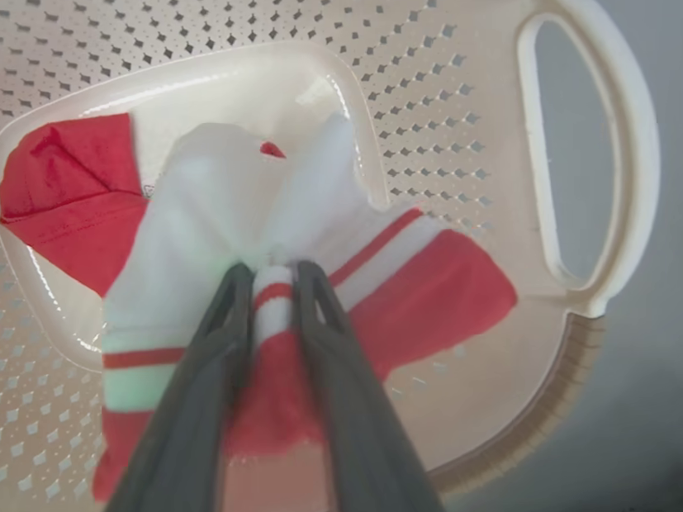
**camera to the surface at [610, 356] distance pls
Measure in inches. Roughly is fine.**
Maybe 16 in.

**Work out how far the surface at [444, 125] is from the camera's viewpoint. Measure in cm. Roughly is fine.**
Maybe 23 cm.

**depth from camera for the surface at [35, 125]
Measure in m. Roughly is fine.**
0.23 m, roughly.

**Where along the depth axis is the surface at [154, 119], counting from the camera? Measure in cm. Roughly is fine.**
Estimated at 25 cm.

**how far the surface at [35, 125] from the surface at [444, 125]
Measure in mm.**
approx 247 mm

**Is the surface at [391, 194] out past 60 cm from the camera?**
no

